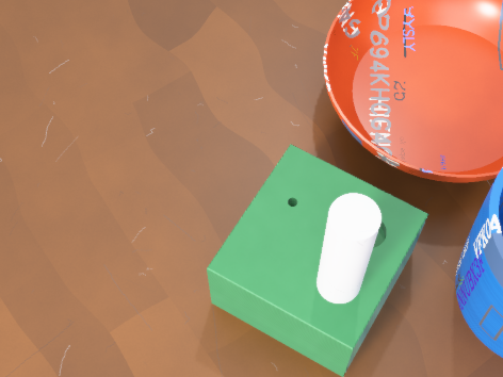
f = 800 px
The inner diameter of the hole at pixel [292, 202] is 4 mm.
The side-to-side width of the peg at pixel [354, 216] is 19 mm.
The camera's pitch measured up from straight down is 28°.
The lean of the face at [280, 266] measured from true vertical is 90°.
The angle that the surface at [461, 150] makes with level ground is 0°.
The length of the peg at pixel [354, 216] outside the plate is 63 mm.
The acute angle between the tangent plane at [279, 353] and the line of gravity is 90°.
